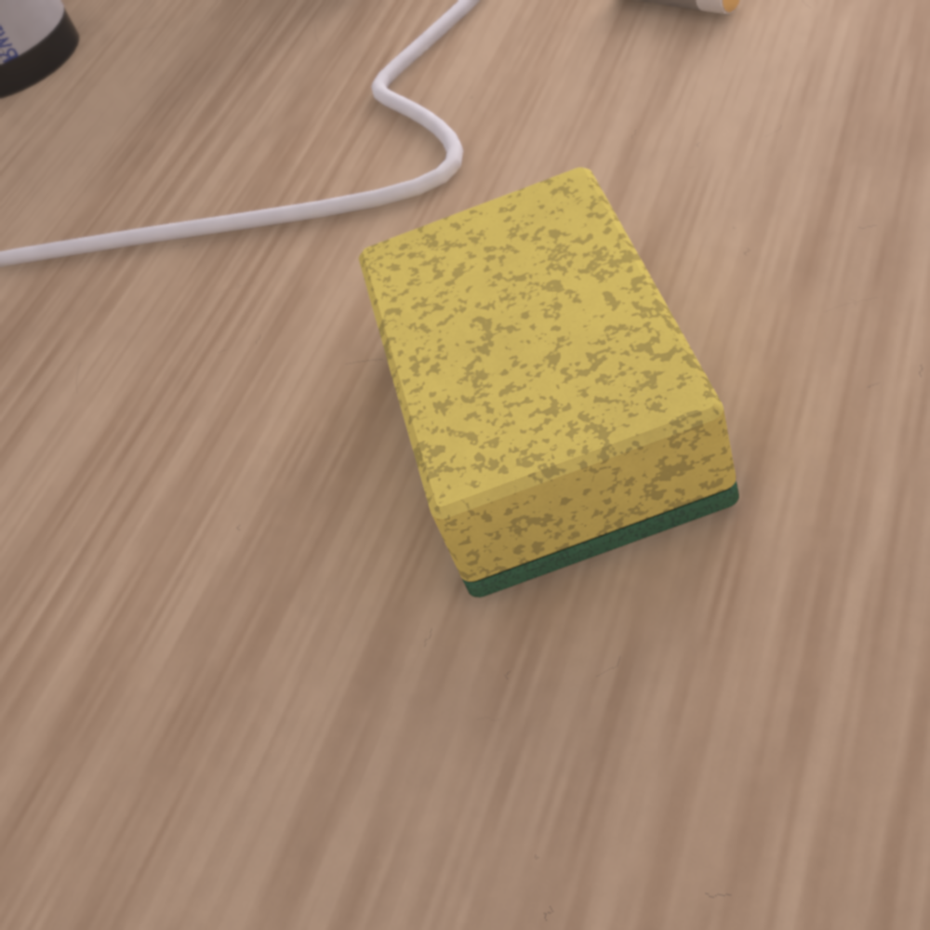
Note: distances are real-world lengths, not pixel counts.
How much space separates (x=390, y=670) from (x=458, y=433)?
59 millimetres

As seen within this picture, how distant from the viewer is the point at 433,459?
11.66 inches

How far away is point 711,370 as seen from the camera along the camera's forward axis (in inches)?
13.32

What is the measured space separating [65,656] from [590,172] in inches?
7.68

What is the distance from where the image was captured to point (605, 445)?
0.284m

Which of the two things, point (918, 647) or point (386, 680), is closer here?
point (918, 647)

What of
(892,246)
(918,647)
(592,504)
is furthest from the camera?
(892,246)

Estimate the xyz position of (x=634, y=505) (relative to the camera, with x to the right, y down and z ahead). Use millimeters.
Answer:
(40, 10, 297)

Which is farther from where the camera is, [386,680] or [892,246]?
[892,246]

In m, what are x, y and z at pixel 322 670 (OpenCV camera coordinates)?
(-0.035, 0.050, 0.308)

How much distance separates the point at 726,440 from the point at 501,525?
55mm

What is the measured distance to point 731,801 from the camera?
258 millimetres

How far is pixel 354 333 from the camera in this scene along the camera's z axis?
1.280ft

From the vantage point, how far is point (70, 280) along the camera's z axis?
0.454 m

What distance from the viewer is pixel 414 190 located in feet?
1.396

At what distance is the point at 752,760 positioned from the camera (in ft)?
0.861

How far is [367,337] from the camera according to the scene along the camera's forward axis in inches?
15.24

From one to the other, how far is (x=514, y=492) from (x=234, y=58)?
0.323 metres

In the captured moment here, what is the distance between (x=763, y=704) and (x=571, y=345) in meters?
0.097

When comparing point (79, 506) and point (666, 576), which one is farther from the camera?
point (79, 506)

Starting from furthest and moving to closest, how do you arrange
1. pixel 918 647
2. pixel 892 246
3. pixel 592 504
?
pixel 892 246
pixel 592 504
pixel 918 647

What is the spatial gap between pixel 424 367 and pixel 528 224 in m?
0.056

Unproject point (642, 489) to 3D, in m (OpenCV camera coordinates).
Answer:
(0.041, 0.006, 0.294)
